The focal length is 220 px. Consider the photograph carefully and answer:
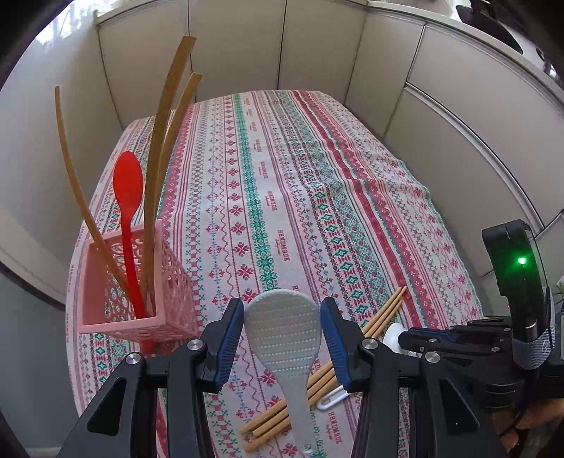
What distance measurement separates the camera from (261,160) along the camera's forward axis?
33.8 centimetres

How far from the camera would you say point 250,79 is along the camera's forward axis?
0.779m

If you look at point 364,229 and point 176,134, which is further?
point 364,229

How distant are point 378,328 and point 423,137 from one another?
2.575 feet

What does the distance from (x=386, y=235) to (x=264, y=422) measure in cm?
27.3

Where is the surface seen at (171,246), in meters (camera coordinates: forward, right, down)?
(0.240, -0.135, -0.001)

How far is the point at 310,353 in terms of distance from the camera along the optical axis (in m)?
0.116

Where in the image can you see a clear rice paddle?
[284, 335]

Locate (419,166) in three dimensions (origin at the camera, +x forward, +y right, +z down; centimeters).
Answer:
(70.1, 54.3, -32.6)

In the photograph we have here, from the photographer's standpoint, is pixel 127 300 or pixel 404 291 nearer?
pixel 127 300

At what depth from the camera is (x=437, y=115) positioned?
515mm

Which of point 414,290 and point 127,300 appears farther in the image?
point 414,290

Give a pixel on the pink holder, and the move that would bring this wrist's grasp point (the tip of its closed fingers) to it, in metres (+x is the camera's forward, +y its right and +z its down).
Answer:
(134, 282), offset (0.012, -0.119, -0.007)

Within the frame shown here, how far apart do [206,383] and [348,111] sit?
611mm

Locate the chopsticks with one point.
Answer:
[314, 384]

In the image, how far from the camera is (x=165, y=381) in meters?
0.061

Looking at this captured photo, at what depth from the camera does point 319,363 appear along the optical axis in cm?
19.4

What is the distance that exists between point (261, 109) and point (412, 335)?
0.520 metres

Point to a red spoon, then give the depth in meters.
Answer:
[128, 190], 0.118 meters

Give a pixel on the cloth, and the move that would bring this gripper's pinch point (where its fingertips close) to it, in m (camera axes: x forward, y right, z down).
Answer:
[268,197], offset (0.159, -0.020, -0.102)

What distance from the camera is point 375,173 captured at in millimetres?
349

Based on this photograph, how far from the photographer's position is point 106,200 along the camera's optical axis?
0.890 ft
